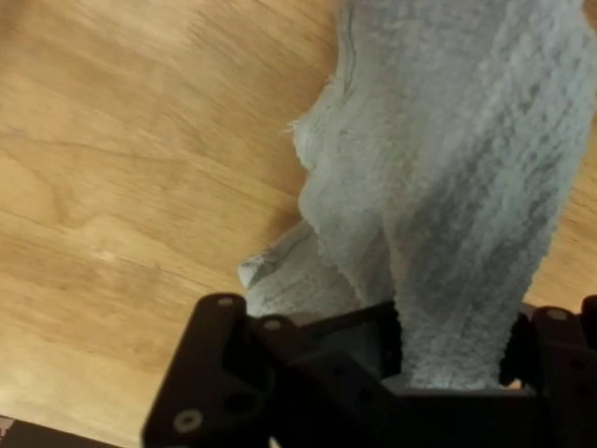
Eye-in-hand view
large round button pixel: large round button not visible
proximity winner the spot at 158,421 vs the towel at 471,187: spot at 158,421
